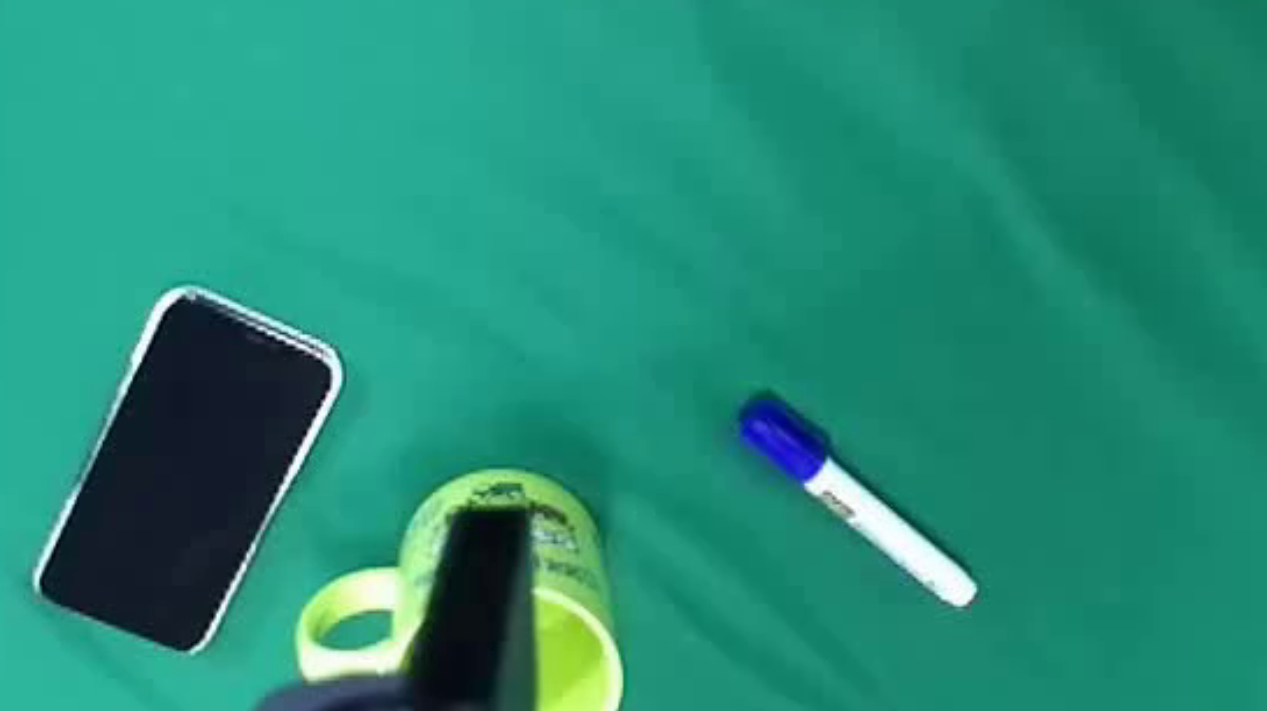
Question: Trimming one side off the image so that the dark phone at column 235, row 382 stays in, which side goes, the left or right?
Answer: Right

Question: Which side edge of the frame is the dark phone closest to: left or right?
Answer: Left

